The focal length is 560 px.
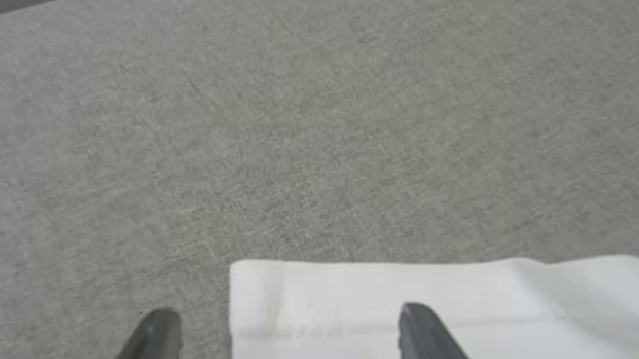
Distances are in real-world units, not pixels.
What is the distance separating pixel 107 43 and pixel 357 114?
7.9 cm

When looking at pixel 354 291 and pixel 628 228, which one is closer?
pixel 354 291

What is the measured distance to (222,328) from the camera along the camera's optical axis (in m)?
0.12

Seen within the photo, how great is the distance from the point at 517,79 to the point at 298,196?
84 mm

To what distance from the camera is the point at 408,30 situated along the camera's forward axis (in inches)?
7.47

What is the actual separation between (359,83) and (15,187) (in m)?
0.10

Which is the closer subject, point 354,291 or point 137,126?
point 354,291

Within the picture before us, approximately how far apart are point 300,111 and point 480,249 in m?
0.06

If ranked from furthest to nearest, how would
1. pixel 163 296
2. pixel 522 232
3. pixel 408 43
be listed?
pixel 408 43 > pixel 522 232 > pixel 163 296

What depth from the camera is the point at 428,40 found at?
0.617ft

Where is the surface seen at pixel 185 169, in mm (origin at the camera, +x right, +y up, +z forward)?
(-35, 3, 146)

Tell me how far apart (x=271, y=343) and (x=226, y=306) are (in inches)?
0.55

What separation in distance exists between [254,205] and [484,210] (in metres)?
0.06

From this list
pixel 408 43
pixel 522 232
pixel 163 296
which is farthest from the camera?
pixel 408 43

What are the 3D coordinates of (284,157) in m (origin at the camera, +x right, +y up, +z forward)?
(-0.009, 0.006, 0.152)

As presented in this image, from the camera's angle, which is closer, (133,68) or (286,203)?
(286,203)

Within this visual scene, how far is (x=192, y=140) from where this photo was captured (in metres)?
0.15

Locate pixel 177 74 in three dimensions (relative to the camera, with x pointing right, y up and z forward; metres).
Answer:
(-0.042, 0.030, 0.166)

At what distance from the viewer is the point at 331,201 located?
147 mm

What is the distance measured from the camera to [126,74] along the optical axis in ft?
0.54

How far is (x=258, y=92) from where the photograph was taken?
16.5cm

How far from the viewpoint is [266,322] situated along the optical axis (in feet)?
0.41

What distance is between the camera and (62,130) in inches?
5.86
